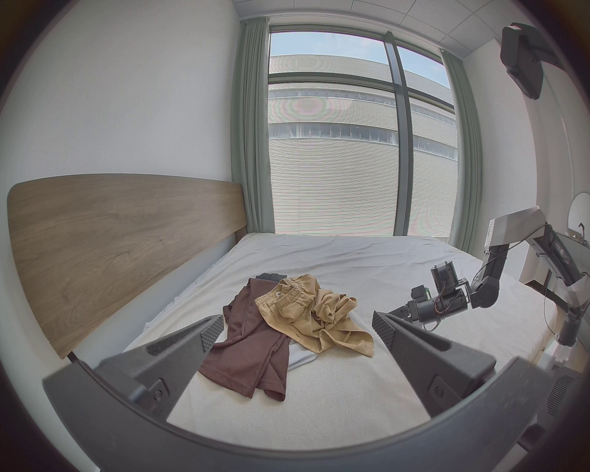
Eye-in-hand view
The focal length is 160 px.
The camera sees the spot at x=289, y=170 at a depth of 1.47 m.
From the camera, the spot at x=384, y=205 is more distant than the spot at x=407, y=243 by 0.34 m.
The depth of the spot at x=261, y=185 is 1.36 m.
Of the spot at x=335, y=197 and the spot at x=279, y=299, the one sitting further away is the spot at x=335, y=197.
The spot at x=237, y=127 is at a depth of 1.23 m.
